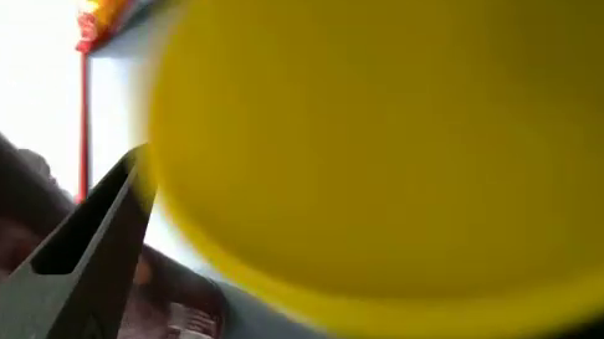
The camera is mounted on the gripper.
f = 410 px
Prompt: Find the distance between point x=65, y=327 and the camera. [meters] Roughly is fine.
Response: 0.07

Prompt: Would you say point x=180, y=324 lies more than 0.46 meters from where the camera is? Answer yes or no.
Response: No

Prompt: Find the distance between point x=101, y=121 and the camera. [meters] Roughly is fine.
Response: 0.36

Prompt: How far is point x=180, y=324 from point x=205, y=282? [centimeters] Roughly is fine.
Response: 5

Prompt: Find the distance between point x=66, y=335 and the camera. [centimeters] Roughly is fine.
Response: 7

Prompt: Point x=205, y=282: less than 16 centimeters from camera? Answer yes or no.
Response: No

